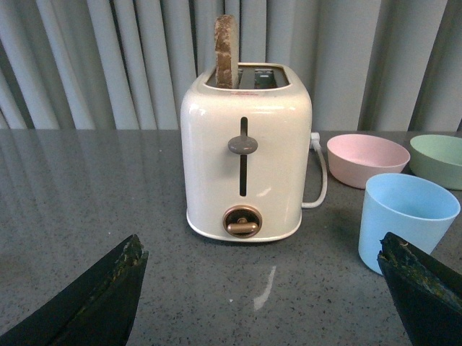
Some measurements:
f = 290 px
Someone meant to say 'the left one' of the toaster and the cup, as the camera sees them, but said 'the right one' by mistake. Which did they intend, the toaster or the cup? the toaster
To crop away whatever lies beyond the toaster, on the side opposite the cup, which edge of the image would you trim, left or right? left
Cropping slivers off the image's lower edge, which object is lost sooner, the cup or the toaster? the cup
